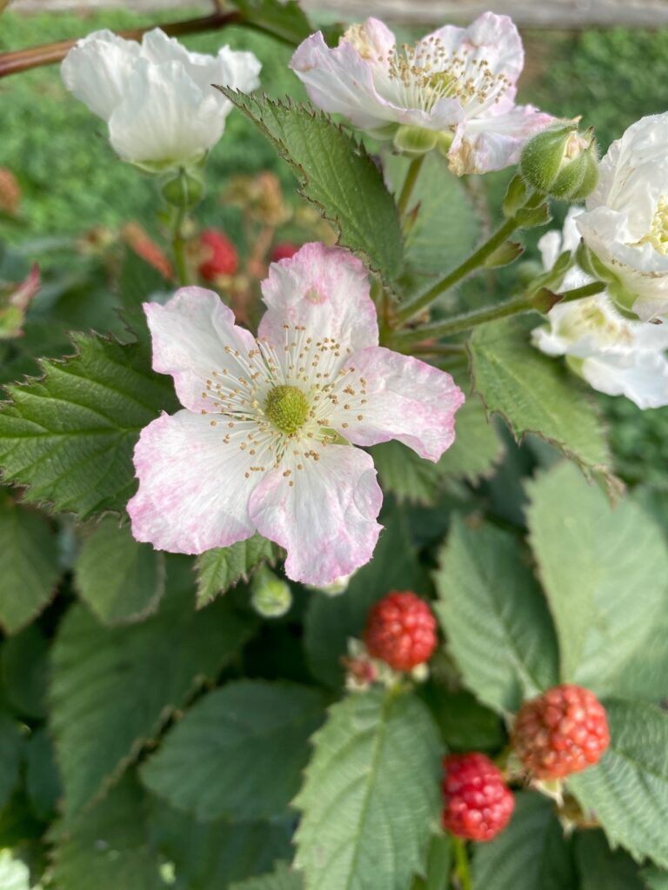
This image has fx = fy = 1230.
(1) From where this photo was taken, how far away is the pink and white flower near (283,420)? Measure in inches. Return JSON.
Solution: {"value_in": 7.4}
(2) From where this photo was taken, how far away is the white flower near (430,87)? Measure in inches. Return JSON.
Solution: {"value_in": 7.6}
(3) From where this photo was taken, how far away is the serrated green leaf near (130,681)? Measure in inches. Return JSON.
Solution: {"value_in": 10.6}
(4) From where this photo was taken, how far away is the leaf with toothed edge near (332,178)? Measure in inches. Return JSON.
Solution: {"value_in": 7.0}
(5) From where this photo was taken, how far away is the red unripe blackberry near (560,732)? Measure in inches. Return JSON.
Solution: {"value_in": 8.8}
